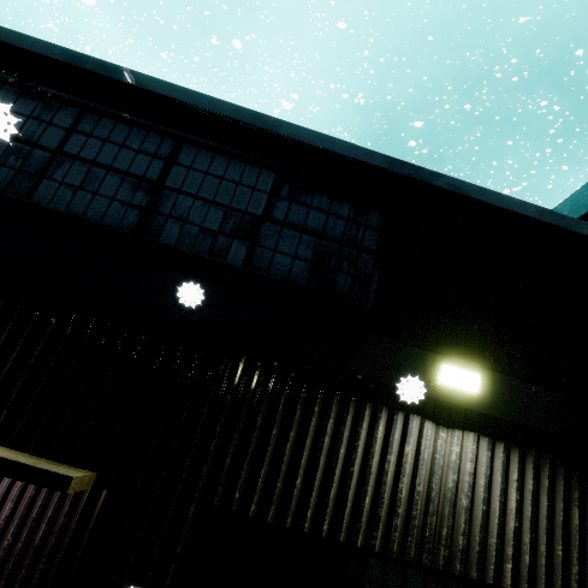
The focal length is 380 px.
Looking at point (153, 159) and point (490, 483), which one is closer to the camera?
point (490, 483)

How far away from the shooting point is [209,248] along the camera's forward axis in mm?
4337

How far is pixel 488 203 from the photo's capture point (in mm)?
4813

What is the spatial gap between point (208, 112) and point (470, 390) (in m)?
4.30

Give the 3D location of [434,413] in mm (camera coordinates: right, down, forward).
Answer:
(1428, 1213, 3803)

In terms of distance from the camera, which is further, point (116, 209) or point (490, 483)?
point (116, 209)

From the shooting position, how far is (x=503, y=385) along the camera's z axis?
13.2 feet

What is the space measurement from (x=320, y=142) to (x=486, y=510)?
4348 mm

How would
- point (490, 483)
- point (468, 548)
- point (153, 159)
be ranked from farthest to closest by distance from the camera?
point (153, 159) → point (490, 483) → point (468, 548)

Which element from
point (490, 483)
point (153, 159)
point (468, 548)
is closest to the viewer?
point (468, 548)

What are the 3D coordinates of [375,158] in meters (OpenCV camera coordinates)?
(0.99, -1.63, 4.79)

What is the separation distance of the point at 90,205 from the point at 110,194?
24cm

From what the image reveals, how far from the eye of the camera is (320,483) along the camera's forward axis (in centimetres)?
340

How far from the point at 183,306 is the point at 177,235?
36.0 inches

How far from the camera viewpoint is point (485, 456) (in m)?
3.70

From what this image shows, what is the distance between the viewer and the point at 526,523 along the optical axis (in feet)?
11.5

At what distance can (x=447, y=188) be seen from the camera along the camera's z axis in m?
4.79

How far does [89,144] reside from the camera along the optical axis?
4645 millimetres

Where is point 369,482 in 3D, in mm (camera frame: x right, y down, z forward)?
(708, 1767, 3459)

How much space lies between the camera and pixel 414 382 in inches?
81.6

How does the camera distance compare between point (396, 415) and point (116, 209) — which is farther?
point (116, 209)

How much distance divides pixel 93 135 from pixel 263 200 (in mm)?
2133

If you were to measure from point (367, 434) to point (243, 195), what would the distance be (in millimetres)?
3024
